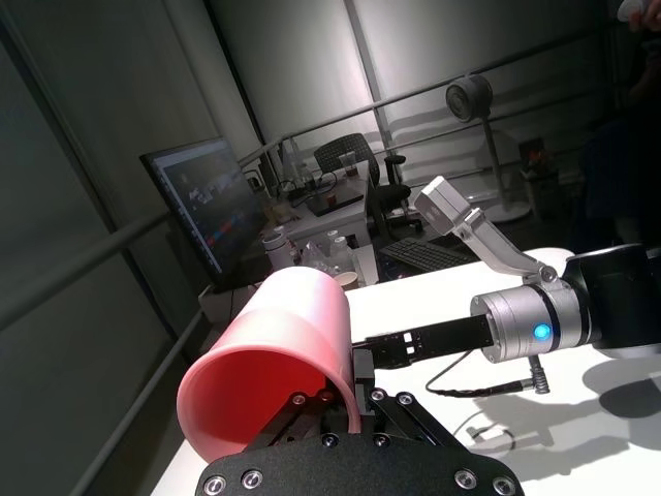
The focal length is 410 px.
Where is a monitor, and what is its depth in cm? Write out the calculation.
Pixel: (202, 203)
Edges: (181, 147), (244, 254)
Apparent span = √((244 - 181)² + (254 - 147)²) = 124 px
Actual span ≈ 36.6 cm
Distance = focal length × actual span / apparent span = 410 × 36.6 / 124 = 121.0 cm
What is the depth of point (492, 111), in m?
3.123
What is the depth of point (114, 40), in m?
1.681
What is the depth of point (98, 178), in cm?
134.6
